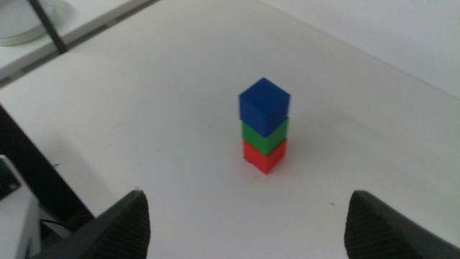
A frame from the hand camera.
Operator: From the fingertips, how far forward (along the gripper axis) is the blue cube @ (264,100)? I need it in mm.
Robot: 304 mm
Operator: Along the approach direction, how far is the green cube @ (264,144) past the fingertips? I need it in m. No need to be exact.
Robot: 0.32 m
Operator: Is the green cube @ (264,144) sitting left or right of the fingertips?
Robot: right
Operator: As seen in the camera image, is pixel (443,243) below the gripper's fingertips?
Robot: yes
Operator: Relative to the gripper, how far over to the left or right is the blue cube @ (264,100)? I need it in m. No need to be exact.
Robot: 0.04 m right
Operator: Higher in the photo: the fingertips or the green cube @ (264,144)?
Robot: the green cube @ (264,144)
